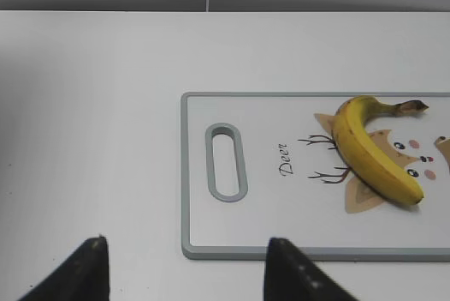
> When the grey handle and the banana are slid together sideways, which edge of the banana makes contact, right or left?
Left
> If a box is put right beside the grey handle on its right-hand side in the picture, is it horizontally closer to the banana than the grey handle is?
Yes
